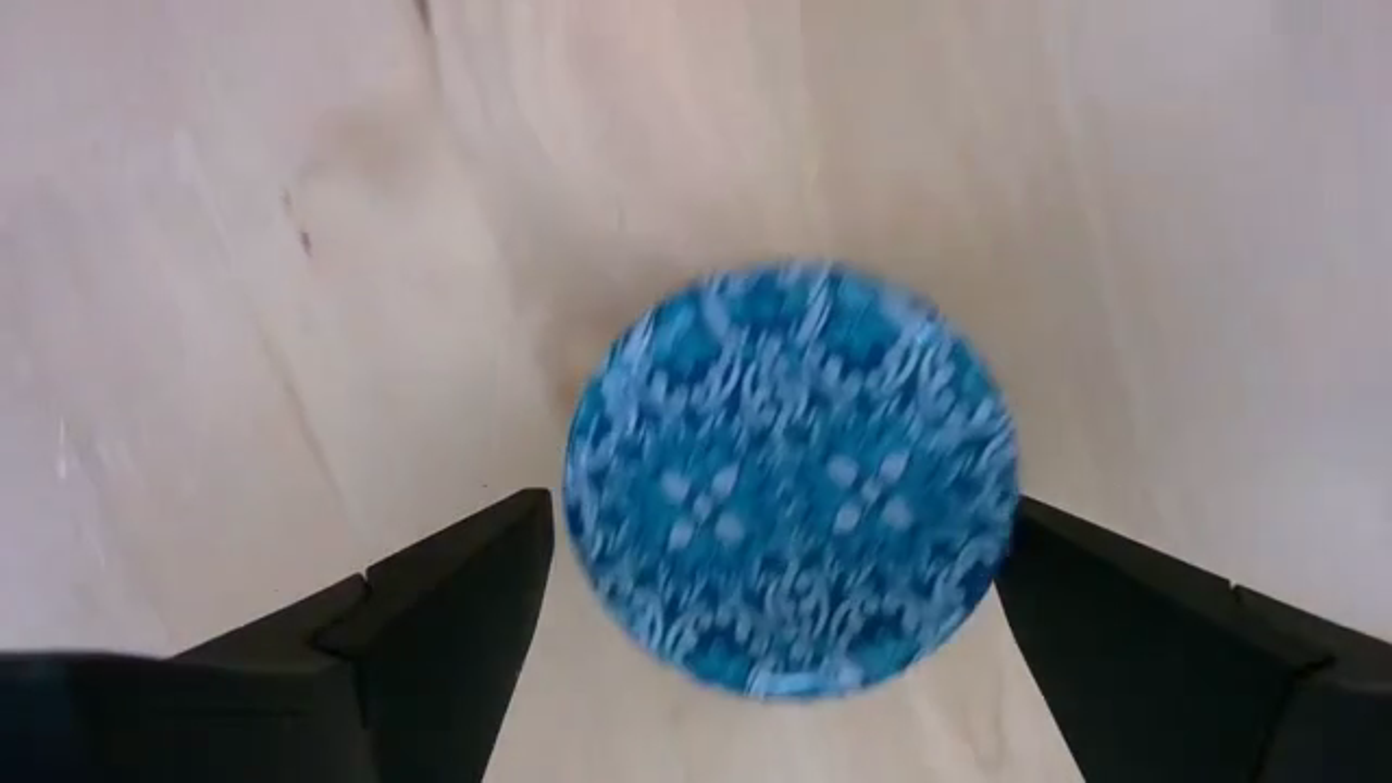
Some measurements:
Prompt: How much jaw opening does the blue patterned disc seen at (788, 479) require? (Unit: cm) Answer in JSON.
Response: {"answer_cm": 6}

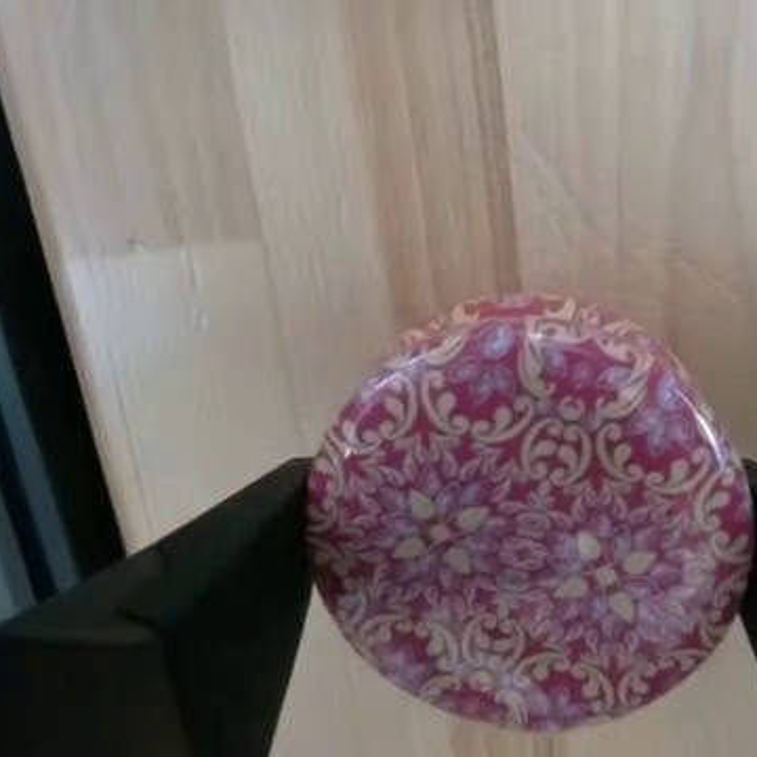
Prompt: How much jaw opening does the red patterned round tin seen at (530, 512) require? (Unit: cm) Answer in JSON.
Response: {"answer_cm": 6}

